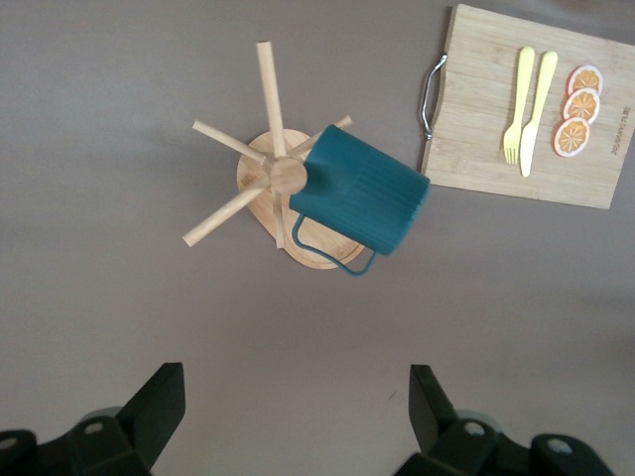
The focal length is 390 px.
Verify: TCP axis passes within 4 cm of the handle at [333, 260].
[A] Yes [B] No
[A]
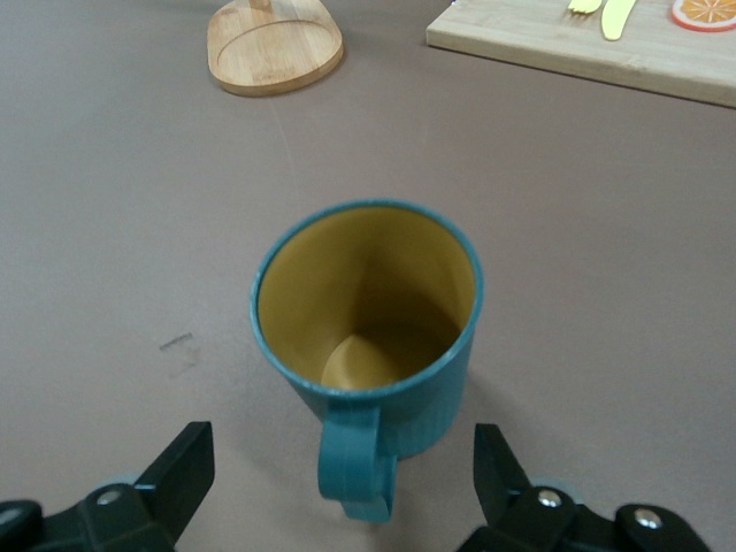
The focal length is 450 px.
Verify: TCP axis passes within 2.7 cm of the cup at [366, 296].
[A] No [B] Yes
[A]
